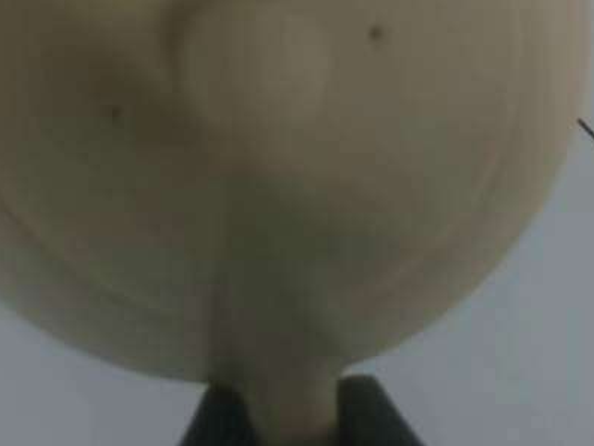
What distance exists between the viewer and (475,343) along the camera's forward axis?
1.527 feet

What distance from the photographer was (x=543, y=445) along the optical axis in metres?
0.471

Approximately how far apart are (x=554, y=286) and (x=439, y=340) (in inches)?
2.47

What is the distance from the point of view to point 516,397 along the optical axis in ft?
1.537

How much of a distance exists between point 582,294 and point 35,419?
0.301 m

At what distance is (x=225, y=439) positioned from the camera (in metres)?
0.099

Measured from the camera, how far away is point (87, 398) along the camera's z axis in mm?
501

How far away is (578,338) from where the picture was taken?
461 millimetres

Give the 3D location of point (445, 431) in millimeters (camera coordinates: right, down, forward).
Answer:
(76, 107, 473)

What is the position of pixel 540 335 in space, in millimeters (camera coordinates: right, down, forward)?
(122, 56, 462)

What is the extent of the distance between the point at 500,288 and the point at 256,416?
0.362 m

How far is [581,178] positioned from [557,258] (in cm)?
4.1

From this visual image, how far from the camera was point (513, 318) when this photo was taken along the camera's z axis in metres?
0.462

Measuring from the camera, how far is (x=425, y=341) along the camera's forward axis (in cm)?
46.8
